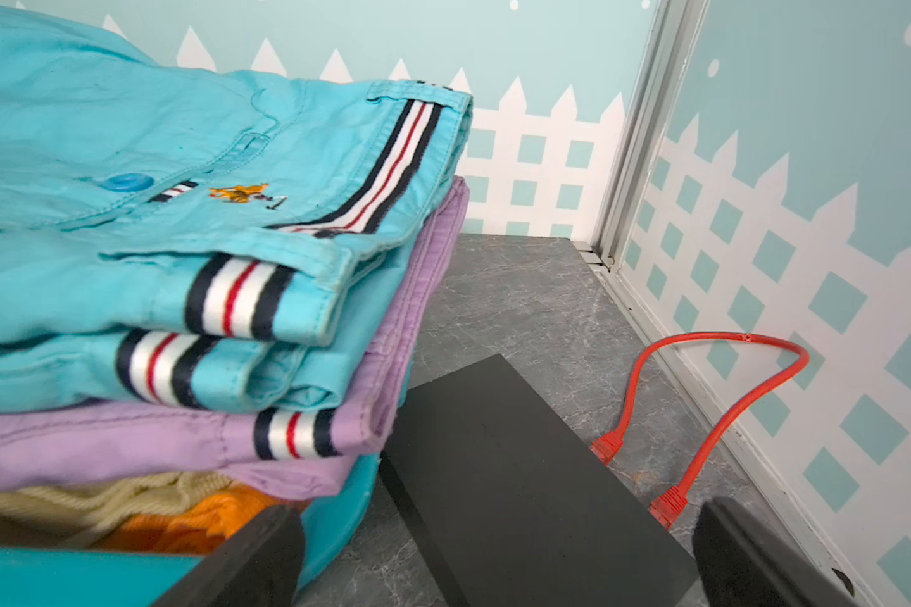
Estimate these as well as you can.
forward gap from fingertips along the gripper's axis to the black flat slab at x=524, y=518: 7.8 centimetres
sideways alignment to the black flat slab at x=524, y=518: 1.1 centimetres right
